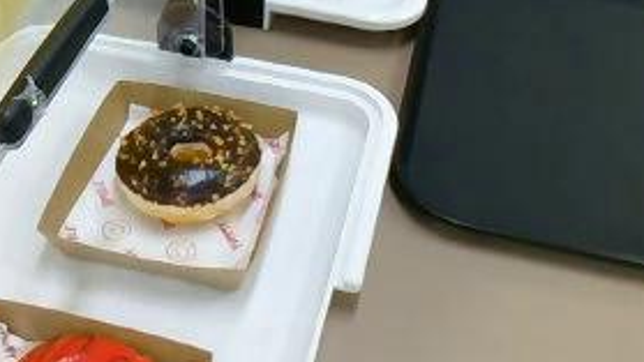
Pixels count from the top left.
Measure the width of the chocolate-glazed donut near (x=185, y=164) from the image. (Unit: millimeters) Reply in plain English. A grasp on the chocolate-glazed donut near (x=185, y=164) requires a jaw opening of about 90mm.
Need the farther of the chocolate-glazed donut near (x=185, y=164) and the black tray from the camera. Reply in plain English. From the camera's viewpoint, the farther of the chocolate-glazed donut near (x=185, y=164) and the black tray is the black tray.
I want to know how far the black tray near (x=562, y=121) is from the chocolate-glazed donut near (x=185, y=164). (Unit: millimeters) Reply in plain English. The vector from the black tray near (x=562, y=121) to the chocolate-glazed donut near (x=185, y=164) has a length of 293mm.
